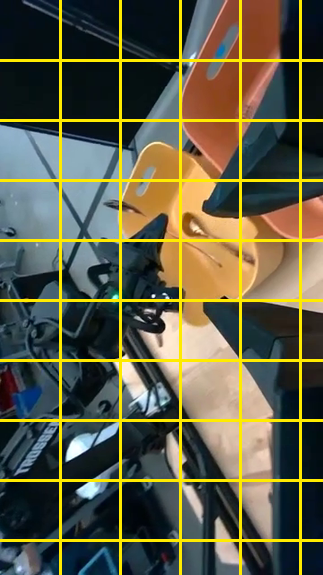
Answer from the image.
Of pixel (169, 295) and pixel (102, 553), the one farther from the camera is pixel (102, 553).
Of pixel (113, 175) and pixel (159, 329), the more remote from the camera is pixel (113, 175).
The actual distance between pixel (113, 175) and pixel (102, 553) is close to 2702 mm.
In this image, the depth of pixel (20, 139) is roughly 2931 mm.
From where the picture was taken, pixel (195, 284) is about 530 mm away.
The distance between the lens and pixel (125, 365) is 830 mm.
